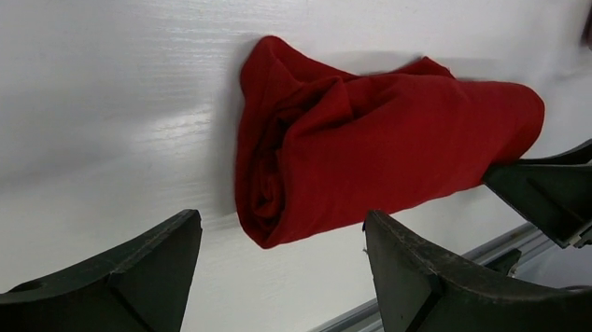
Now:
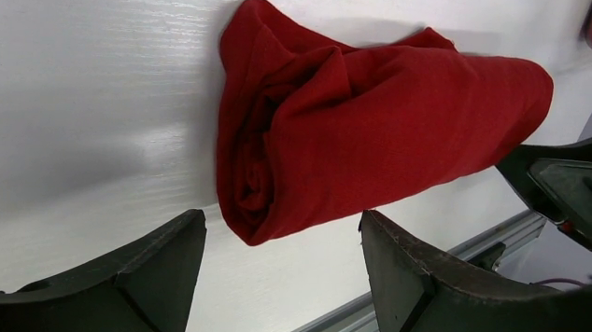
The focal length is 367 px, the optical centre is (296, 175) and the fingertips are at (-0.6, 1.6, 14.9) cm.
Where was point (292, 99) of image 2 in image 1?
[301, 121]
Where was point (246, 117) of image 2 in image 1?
[260, 135]
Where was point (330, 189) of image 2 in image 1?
[334, 200]
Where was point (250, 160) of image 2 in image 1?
[265, 174]
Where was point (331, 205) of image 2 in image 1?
[336, 214]
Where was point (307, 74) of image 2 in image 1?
[314, 100]
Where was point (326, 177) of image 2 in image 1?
[331, 189]
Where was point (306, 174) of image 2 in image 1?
[313, 186]
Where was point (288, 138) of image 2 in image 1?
[298, 154]
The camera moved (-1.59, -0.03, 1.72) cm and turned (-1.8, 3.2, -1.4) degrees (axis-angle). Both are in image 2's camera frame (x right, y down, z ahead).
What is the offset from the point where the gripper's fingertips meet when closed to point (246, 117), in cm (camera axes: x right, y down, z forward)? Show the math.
In image 1: (260, 135)
Lens distortion: small
With the camera's turn undone = (260, 135) rotated by (1.8, -3.2, 1.4) degrees = (240, 122)
Disparity in x = 240 - 246 = -6 px, too small to triangulate
Depth by eye ≈ 17.2 cm
Right of the camera = (x - centre x) · depth / focal length = (246 - 296) · 17.2 / 367 = -2.3 cm
Down from the camera = (y - centre y) · depth / focal length = (117 - 175) · 17.2 / 367 = -2.7 cm
From the fingertips = (right, down, depth) - fingertips = (-2.3, -2.7, 17.2) - (-0.6, 1.6, 14.9) = (-1.7, -4.3, 2.3) cm
Would closing now pinch that exact spot? no
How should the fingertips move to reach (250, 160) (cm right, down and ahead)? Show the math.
In image 1: (265, 174)
Lens distortion: small
With the camera's turn undone = (265, 174) rotated by (1.8, -3.2, 1.4) degrees = (244, 161)
Disparity in x = 244 - 250 = -6 px, too small to triangulate
Depth by eye ≈ 17.1 cm
Right of the camera = (x - centre x) · depth / focal length = (250 - 296) · 17.1 / 367 = -2.1 cm
Down from the camera = (y - centre y) · depth / focal length = (160 - 175) · 17.1 / 367 = -0.7 cm
From the fingertips = (right, down, depth) - fingertips = (-2.1, -0.7, 17.1) - (-0.6, 1.6, 14.9) = (-1.5, -2.3, 2.2) cm
Would closing now pinch that exact spot? no
